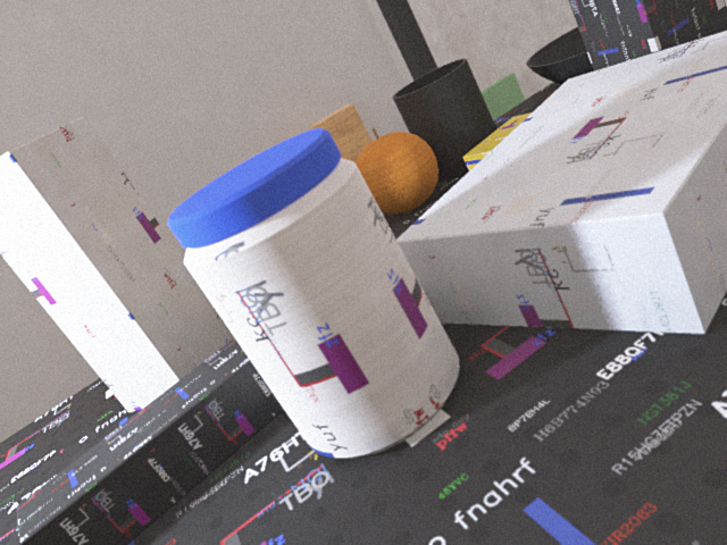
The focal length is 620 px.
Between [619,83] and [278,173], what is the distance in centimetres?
25.9

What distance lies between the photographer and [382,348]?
0.870ft

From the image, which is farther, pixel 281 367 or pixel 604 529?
pixel 281 367

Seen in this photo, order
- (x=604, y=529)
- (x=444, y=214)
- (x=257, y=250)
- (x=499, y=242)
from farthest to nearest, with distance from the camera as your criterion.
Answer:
(x=444, y=214) → (x=499, y=242) → (x=257, y=250) → (x=604, y=529)

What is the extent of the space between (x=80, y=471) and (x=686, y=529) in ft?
0.954

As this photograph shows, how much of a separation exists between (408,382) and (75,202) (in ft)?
0.861

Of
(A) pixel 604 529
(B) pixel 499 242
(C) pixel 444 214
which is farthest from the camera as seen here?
(C) pixel 444 214

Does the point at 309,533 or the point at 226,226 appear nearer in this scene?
the point at 226,226

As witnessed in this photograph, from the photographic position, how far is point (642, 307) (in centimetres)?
26.1

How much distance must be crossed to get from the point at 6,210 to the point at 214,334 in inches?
6.46

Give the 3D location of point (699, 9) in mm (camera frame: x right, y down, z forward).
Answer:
(240, -188, 443)

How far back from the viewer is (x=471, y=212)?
32.4cm

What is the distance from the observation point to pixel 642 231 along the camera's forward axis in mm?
240

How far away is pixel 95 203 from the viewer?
0.417 m

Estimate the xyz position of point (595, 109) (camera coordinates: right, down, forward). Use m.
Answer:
(0.138, -0.097, 0.370)

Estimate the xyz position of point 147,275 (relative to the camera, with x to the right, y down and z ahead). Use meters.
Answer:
(-0.153, 0.002, 0.438)

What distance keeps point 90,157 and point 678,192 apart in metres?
0.362

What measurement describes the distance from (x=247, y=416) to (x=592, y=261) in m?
0.205

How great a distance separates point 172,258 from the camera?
1.513ft

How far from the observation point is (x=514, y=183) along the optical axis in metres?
0.331

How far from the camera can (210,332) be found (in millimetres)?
474

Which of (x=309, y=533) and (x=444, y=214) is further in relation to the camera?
(x=444, y=214)

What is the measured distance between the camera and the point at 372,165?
53.2 centimetres
